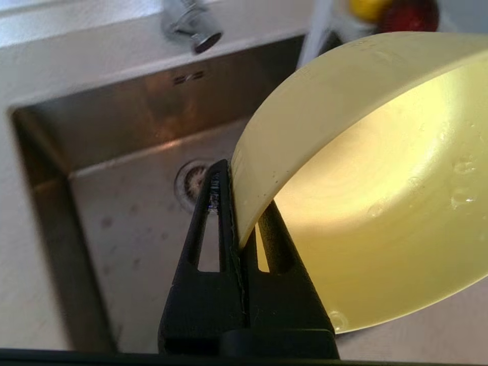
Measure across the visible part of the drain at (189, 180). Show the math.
True size ≈ 9.4 cm
Opposite edges: (180, 204), (198, 159)
Size in pixels = √((198 - 180)² + (204 - 159)²) = 48 px
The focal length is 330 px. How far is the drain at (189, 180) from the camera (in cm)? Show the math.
Distance from the camera = focal length · true size / size in pixels = 330 · 9.4 / 48 = 64.6 cm
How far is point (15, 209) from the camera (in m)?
0.380
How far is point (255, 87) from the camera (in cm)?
57.8
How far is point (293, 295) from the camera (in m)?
0.079
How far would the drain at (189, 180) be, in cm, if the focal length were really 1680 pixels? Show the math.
Distance from the camera = focal length · true size / size in pixels = 1680 · 9.4 / 48 = 329.0 cm
